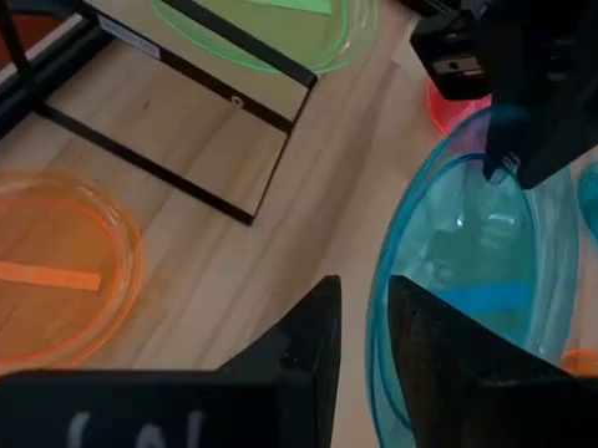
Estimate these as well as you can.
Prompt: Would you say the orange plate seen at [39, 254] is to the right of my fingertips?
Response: no

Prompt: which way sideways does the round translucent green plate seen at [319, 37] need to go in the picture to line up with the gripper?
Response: right

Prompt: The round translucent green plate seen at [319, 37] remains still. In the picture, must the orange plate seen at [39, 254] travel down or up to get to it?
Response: up

